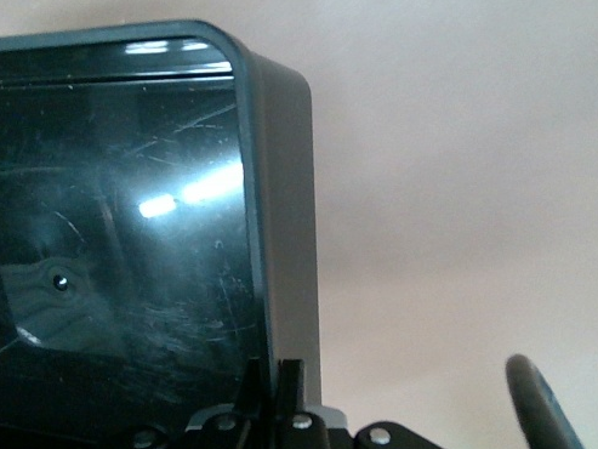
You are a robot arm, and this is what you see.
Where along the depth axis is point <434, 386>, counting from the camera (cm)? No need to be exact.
Measured from the camera, point <434, 386> is 51 cm away.
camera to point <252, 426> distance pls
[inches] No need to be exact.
In camera coordinates, point <252, 426> has a depth of 5 in.
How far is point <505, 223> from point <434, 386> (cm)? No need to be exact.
Point <505, 223> and point <434, 386> are 19 cm apart.
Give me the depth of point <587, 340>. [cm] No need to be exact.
In camera coordinates, point <587, 340> has a depth of 49 cm.
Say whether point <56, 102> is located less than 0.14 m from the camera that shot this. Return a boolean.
false
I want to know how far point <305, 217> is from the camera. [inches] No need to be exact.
Along the camera's viewing axis, point <305, 217> is 8 in out.
